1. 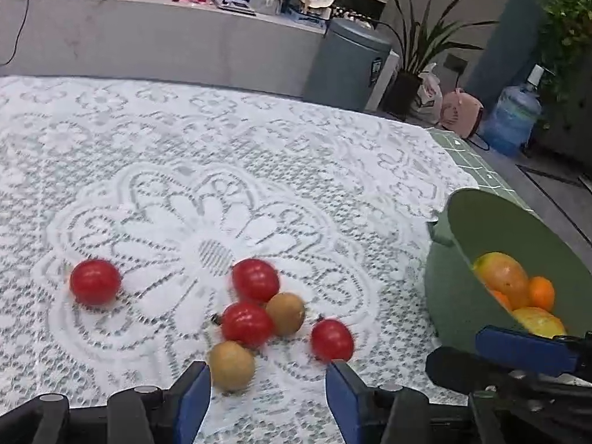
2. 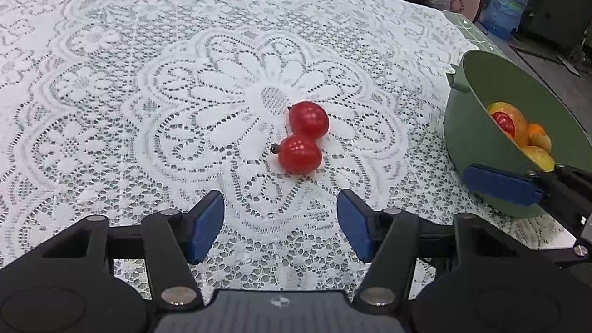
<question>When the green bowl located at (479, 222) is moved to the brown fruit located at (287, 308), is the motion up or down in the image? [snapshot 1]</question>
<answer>down</answer>
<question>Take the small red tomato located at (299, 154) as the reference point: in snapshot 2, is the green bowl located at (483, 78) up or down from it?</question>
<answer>up</answer>
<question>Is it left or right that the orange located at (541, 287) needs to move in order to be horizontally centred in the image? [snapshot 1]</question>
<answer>left</answer>
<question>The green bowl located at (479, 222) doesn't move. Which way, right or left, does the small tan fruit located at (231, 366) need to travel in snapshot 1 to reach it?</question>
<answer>right</answer>
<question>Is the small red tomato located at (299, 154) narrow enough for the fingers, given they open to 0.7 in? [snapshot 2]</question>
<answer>no</answer>
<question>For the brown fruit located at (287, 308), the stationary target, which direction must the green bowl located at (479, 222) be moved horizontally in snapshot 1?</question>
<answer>left</answer>
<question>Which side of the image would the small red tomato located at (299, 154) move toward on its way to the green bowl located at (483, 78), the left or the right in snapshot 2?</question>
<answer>right</answer>
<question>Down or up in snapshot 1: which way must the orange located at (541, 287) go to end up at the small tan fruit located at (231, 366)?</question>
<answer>down</answer>
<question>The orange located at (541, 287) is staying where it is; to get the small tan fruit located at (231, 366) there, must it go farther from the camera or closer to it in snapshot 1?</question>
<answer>farther</answer>
